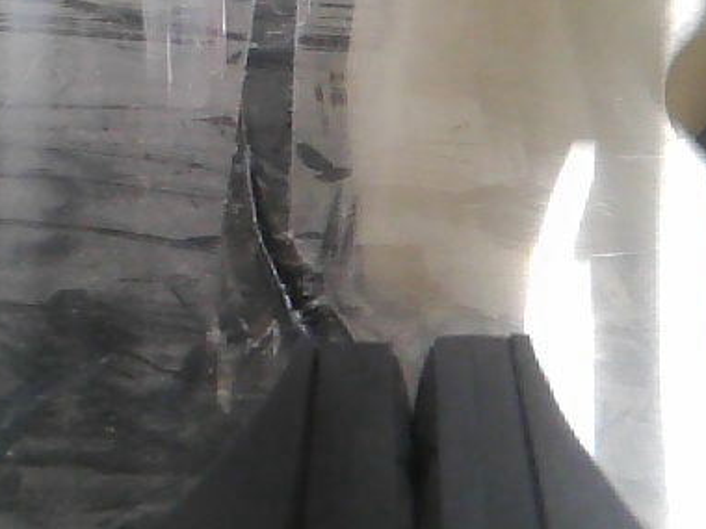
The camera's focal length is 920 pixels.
Is pixel (19, 361) at a shallower depth than pixel (632, 262)?

yes

does pixel (274, 197) exceed 10cm in distance from the camera

yes

Pixel (324, 362) is how far from the camera?

Approximately 10cm.

Of pixel (2, 132) and pixel (78, 518), which one is farther from the camera?

Pixel (2, 132) lies farther out.

please estimate depth for pixel (162, 171)

Depth: 25cm.

